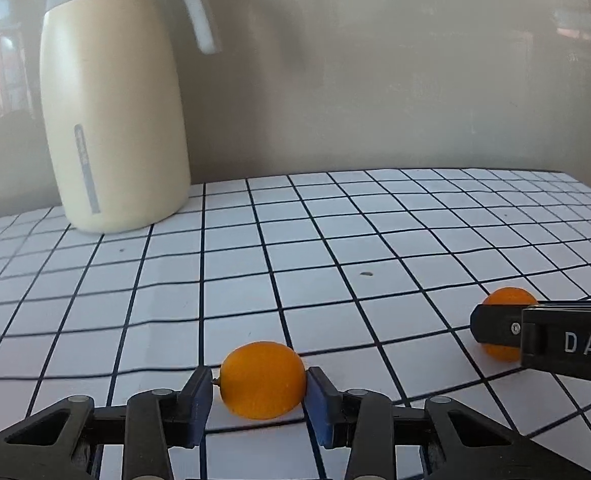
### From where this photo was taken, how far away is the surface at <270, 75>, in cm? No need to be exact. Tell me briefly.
41 centimetres or so.

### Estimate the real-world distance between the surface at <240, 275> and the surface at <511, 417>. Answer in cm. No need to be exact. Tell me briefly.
Best guess: 19 centimetres.

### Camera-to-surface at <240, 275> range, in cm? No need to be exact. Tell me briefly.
25 centimetres, roughly.

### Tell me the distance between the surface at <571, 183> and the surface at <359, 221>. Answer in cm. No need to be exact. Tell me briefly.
~40 centimetres

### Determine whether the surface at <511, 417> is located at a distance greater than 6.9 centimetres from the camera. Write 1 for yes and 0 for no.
1

